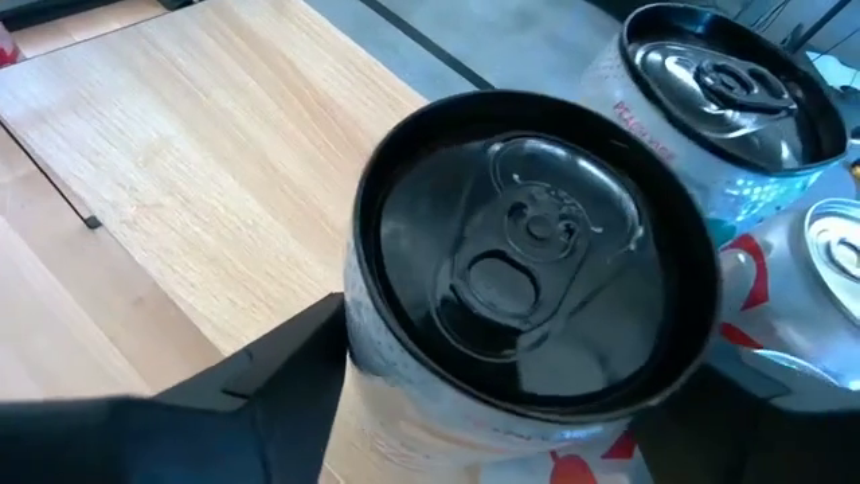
how far do my fingers have to go to hit the can lid @ (538, 269), each way
No need to be exact. -> Right 0 inches; up 1 inch; back 1 inch
